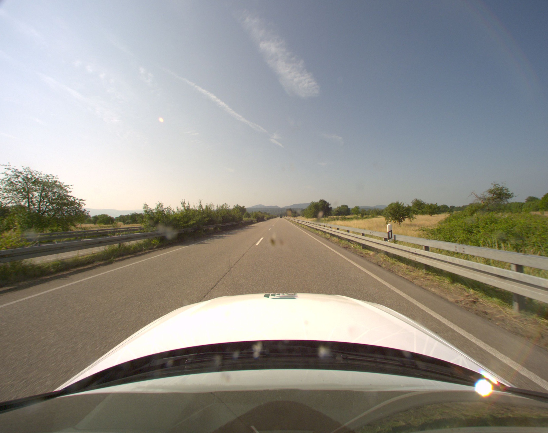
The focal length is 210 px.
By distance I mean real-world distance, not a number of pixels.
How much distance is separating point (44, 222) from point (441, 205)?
104 meters

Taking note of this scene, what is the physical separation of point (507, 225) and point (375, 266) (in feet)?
36.9

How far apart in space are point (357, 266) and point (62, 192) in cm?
4610

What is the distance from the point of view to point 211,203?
2173 centimetres

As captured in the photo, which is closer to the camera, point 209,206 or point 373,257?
point 373,257

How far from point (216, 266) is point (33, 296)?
3737 millimetres

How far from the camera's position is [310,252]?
342 inches

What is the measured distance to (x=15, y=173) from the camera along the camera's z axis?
31644 mm

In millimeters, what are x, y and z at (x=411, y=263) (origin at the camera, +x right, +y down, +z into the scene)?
(3923, 1397, 6036)

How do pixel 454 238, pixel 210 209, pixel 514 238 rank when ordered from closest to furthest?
pixel 514 238, pixel 454 238, pixel 210 209

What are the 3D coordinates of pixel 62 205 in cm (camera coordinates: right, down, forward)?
(-3354, -153, 3192)

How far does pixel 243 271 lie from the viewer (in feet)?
19.1

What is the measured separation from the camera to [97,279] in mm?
5140

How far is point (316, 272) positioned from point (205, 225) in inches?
587

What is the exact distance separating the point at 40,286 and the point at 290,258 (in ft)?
21.0

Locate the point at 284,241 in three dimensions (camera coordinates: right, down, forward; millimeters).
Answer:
(387, 1566, 12511)

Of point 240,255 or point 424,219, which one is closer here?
point 240,255

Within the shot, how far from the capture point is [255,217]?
193 ft

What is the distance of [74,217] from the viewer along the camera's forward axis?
35142mm

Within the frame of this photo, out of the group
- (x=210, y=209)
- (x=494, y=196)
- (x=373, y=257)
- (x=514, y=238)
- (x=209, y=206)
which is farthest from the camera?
(x=494, y=196)

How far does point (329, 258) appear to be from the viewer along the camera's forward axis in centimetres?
738

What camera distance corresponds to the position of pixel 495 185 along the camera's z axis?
26.7m

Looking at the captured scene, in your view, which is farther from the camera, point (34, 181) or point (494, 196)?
point (34, 181)
